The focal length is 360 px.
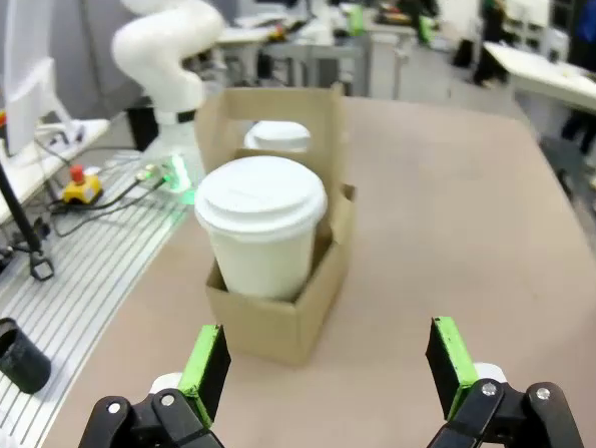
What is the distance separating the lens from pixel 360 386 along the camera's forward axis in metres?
0.300

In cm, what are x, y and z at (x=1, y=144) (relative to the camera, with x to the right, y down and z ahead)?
(-101.5, -28.0, 93.2)

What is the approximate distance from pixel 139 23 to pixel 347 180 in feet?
1.586

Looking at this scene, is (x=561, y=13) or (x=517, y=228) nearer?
(x=517, y=228)

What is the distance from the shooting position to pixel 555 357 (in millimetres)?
292

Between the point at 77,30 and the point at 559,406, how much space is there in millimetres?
4548

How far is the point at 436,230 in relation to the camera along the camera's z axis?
460mm

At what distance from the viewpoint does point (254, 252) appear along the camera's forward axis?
0.241 metres

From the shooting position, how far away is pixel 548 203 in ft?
1.615

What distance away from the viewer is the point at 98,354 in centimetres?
33.4

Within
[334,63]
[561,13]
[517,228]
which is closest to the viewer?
[517,228]

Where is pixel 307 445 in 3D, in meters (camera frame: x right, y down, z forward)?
(0.007, 0.180, 0.261)

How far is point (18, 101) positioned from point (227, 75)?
1.864 metres

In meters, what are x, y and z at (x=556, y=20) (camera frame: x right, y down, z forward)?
(4.139, -3.350, 4.161)

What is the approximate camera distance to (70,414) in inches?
10.88

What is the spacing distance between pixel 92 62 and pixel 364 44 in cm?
325.5

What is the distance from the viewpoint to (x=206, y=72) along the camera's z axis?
2.260 metres

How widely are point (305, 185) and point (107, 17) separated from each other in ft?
15.245

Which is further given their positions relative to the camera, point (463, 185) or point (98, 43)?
point (98, 43)

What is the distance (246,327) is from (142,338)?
13.6 cm

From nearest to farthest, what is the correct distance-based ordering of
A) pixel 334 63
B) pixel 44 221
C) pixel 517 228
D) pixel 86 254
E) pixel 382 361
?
pixel 382 361 < pixel 517 228 < pixel 86 254 < pixel 44 221 < pixel 334 63

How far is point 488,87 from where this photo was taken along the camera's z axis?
3.668m

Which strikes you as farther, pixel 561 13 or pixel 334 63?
pixel 561 13
